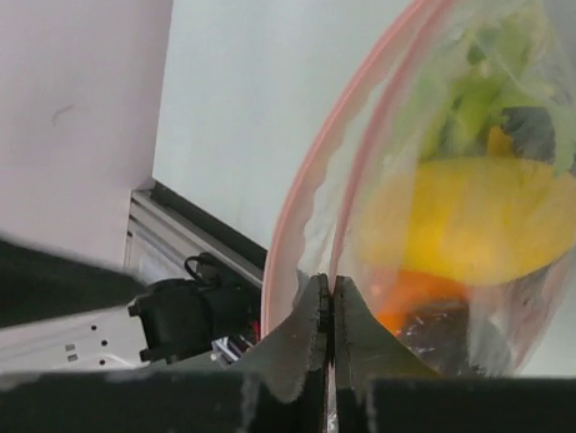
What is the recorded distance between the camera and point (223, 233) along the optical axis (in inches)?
26.49

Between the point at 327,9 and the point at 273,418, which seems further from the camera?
the point at 327,9

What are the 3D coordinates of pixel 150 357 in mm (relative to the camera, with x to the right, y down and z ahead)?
(-142, 145, 511)

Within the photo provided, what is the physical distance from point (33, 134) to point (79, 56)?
12.7 cm

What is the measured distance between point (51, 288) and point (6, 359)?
368 mm

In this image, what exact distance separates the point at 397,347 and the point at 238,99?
565 mm

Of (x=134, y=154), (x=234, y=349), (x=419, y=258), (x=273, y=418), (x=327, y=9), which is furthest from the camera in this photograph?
(x=134, y=154)

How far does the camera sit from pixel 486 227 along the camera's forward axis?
0.858ft

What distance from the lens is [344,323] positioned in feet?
0.332

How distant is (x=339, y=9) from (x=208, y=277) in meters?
0.364

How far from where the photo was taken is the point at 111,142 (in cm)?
79.0

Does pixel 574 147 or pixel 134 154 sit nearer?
pixel 574 147

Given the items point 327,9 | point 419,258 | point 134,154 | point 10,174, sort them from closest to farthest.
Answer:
point 419,258 < point 327,9 < point 10,174 < point 134,154

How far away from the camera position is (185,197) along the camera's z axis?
728mm

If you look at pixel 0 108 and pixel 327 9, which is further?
pixel 0 108

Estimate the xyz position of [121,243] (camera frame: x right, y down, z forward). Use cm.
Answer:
(-28.7, 4.6, 86.7)

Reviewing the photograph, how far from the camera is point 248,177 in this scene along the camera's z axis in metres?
0.619

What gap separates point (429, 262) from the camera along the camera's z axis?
26.8 cm

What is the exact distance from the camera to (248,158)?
24.26 inches

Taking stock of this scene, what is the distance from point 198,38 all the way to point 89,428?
2.281ft

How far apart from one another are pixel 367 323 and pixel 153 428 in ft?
0.241

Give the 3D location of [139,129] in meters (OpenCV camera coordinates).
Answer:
(-0.240, -0.141, 0.814)

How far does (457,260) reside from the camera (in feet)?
0.867
